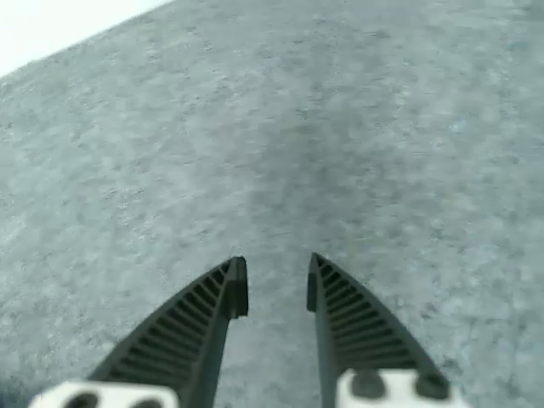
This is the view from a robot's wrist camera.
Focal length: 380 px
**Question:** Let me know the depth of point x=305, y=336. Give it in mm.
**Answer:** 233 mm.

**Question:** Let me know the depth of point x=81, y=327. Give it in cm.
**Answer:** 24.2 cm.

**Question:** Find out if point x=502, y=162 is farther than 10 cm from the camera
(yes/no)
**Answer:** Yes.

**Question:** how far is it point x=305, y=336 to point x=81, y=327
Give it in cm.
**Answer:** 14.0 cm.

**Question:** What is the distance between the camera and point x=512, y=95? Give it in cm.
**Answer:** 25.8 cm.

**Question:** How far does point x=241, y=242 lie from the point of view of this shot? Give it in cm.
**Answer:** 24.7 cm.

